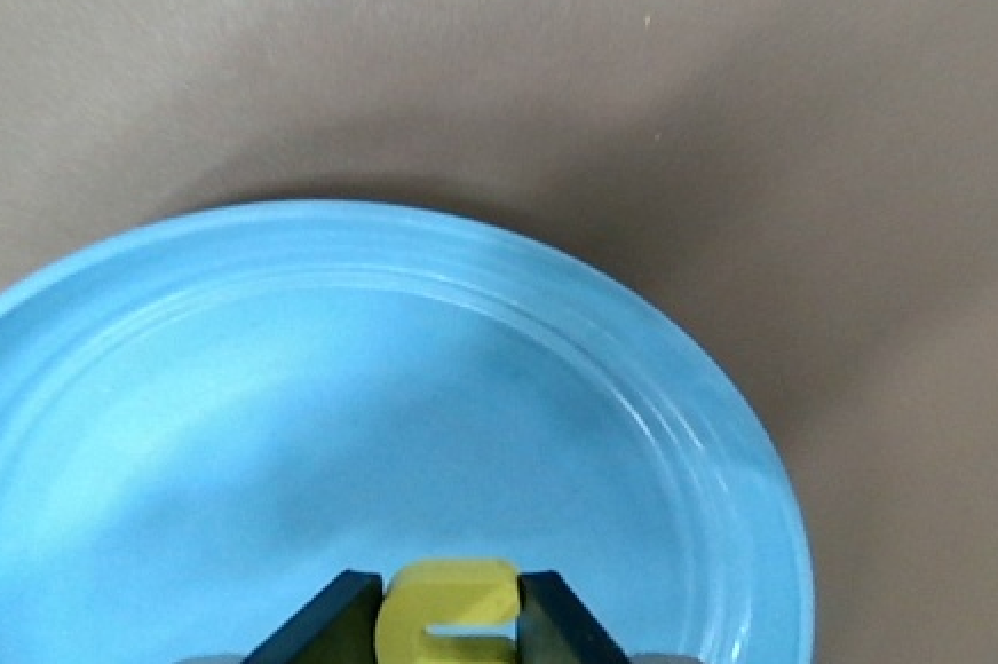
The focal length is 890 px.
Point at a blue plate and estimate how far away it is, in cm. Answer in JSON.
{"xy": [40, 381], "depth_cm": 17.1}
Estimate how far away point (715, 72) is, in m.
0.178
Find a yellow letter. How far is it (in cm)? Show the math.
Position in the image: (408, 635)
Edges: (374, 633), (516, 633)
Apparent span = 516 - 374 = 142 px
Real span ~ 2.3 cm
Depth = focal length * real span / apparent span = 890 * 2.3 / 142 = 14.4 cm
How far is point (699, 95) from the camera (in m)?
0.179
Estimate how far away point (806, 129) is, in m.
0.183
